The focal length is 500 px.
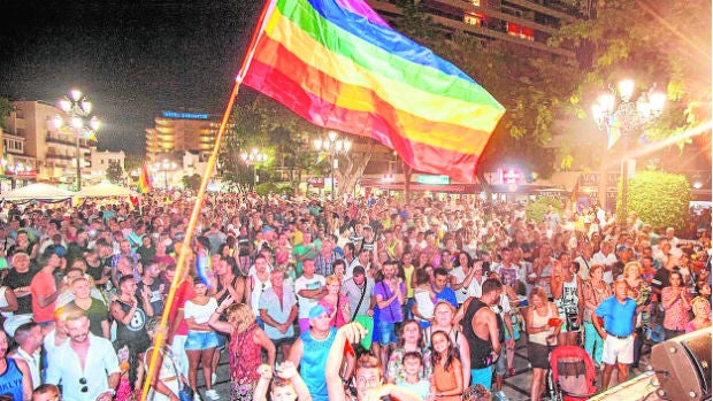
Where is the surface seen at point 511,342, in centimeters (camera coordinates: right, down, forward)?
(219, 202, 704)

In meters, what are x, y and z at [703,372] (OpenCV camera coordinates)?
(1.56, 0.78, 2.23)

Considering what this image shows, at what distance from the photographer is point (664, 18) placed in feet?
43.3

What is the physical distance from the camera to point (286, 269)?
8000mm

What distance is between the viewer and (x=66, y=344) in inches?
189

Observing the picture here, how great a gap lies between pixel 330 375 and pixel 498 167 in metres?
43.1

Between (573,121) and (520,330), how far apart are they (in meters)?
14.6

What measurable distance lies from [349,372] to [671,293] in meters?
5.48

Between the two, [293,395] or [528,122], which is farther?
[528,122]

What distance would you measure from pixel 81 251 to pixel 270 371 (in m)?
6.56

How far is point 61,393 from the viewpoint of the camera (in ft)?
15.6

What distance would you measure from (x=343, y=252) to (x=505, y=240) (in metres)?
4.08

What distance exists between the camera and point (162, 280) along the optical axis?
7363 mm

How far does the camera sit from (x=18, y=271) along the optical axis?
721 cm

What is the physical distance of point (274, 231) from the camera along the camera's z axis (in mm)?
11734

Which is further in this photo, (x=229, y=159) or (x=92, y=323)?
(x=229, y=159)

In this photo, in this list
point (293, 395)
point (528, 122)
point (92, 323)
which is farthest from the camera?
point (528, 122)

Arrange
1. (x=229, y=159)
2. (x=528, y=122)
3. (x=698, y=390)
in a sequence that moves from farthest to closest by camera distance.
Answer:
1. (x=229, y=159)
2. (x=528, y=122)
3. (x=698, y=390)

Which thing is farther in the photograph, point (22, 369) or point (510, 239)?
point (510, 239)

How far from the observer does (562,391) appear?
5.62 meters

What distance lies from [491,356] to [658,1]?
42.2 feet

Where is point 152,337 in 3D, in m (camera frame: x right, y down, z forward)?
(-2.37, 1.59, 5.77)

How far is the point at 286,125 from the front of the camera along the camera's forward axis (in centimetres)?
3584
